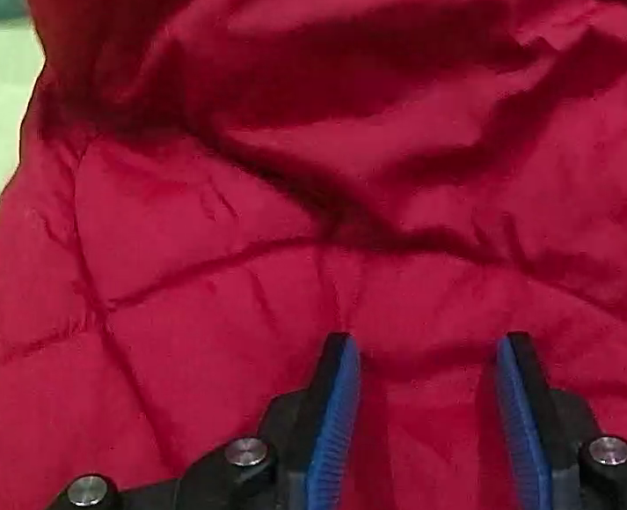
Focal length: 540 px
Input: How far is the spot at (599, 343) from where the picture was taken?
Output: 11 cm.
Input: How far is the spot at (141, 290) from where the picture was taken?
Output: 13 cm.
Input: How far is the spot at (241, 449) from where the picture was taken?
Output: 8 cm.
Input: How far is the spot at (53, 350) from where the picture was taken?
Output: 13 cm.
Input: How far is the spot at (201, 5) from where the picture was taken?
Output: 13 cm.
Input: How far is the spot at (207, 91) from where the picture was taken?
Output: 14 cm.
